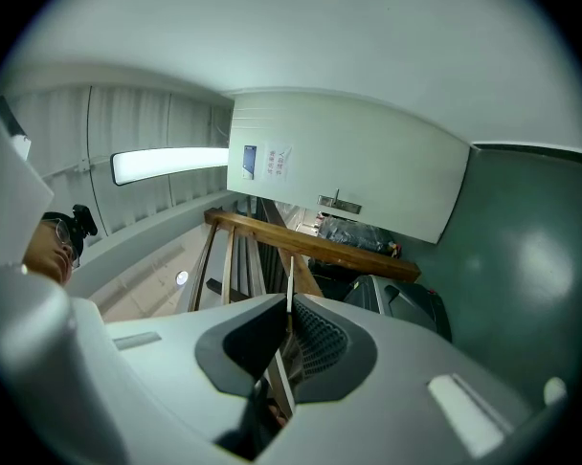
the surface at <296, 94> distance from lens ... 81.7 cm
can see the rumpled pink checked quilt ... N
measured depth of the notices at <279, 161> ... 107.3 cm
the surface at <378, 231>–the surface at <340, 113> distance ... 170.4 cm
